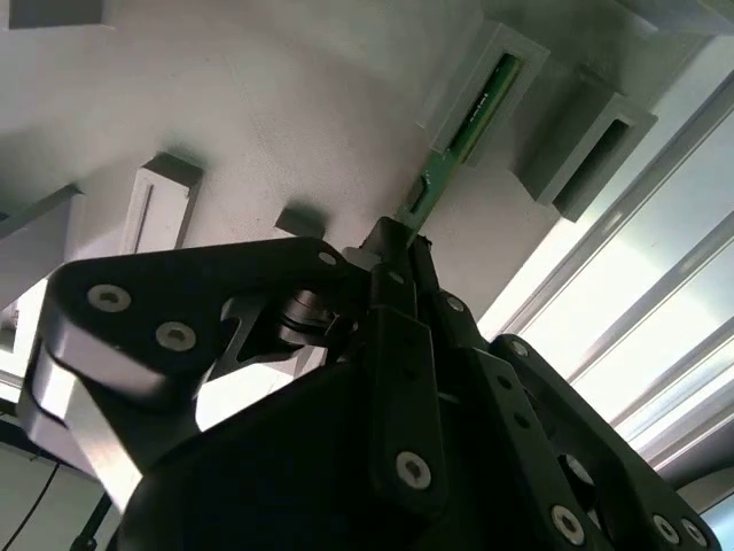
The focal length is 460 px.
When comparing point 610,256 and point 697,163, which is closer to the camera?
point 697,163

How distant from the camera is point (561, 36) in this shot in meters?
0.132

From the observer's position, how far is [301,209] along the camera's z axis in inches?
6.46

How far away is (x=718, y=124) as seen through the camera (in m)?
0.149

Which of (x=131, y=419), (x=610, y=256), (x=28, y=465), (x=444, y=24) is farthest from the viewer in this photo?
(x=28, y=465)

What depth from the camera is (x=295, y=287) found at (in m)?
0.106

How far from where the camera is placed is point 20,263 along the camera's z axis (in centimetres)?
14.9

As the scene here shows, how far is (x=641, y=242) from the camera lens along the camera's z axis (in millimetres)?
173

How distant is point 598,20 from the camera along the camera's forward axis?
0.426 feet

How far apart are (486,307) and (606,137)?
0.081 m

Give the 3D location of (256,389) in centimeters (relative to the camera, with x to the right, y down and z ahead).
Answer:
(-5.4, 5.8, 22.3)

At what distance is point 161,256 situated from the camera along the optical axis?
89 millimetres

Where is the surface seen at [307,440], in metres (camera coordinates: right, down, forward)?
(-0.009, 0.026, 0.071)

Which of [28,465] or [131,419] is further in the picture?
[28,465]

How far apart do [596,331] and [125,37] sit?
20.8 cm

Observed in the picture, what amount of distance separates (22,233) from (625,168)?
0.203 meters

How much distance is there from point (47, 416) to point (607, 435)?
111 mm

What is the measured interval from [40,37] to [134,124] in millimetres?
34

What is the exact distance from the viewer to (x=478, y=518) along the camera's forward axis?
0.071m

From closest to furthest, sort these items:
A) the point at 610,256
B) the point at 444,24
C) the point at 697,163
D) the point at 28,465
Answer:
1. the point at 444,24
2. the point at 697,163
3. the point at 610,256
4. the point at 28,465

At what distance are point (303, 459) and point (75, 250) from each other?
156 millimetres

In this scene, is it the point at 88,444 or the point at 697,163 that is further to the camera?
the point at 697,163

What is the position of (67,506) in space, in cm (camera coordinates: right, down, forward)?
(-88.5, 69.6, 133.3)
